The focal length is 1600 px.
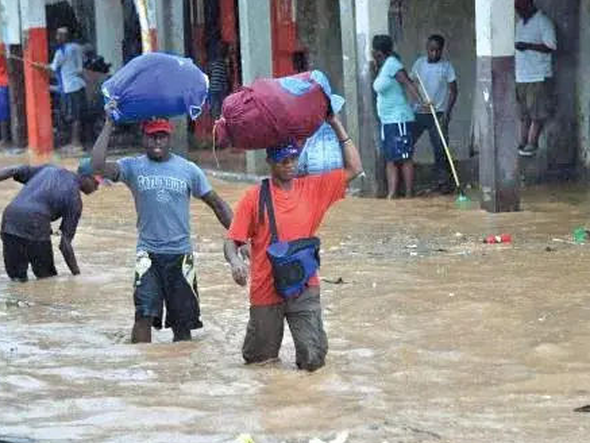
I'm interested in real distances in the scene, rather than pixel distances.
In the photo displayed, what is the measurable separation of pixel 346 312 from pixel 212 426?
3106 millimetres

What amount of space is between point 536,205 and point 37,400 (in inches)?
324

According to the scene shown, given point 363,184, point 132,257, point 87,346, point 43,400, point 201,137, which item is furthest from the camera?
point 201,137

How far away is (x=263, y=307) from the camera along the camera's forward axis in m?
7.77

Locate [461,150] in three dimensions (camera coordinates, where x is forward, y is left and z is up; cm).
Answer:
(1826, -189, 81)

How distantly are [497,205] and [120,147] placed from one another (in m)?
8.51

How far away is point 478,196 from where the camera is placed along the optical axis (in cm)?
1583

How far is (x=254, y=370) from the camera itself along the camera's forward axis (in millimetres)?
7966

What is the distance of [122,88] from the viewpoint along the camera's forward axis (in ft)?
28.8

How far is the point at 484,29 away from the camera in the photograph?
14683mm

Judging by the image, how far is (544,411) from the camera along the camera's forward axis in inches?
276

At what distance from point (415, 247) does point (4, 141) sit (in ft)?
38.5

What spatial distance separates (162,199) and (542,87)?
348 inches

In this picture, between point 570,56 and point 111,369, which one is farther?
point 570,56

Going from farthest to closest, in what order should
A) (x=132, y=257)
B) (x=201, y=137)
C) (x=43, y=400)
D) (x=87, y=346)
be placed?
(x=201, y=137), (x=132, y=257), (x=87, y=346), (x=43, y=400)

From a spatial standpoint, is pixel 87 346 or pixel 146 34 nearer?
pixel 87 346

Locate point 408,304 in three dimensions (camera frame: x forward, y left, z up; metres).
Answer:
(10.12, -0.72, -0.52)

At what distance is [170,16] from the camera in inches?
765

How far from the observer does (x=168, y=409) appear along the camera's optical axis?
23.8 ft

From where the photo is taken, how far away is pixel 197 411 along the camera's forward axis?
23.7 feet

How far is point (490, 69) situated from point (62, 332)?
6336 millimetres

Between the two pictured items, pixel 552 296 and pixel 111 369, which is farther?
pixel 552 296

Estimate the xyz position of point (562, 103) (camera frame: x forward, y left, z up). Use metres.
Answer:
(16.90, -2.82, 1.25)
